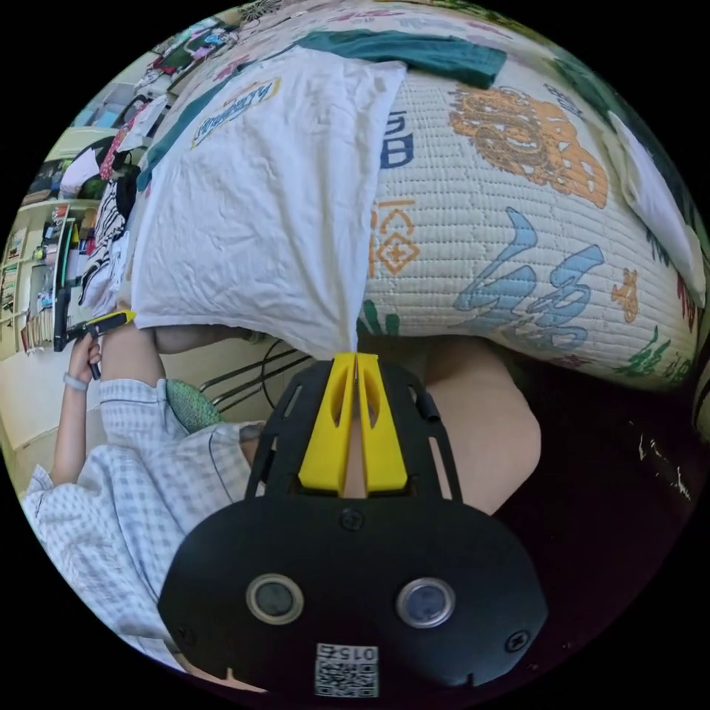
the spot at 300,413 camera depth (centimetres):
8.2
the spot at 419,239 depth (centimetres):
15.1
straight-line distance the spot at 323,189 to the spot at 457,297 (centimetres):
15.8
estimated 3D distance, the spot at 300,413 to the spot at 299,461 (centimetres):
2.2
camera range to the spot at 299,461 (centimetres):
6.5
z offset the spot at 321,292 from the spot at 457,297 (centimetres):
3.9
the spot at 321,292 / the spot at 419,239 distance (centimetres):
10.7
farther object (the spot at 323,189 | the spot at 274,217):
spot at 274,217
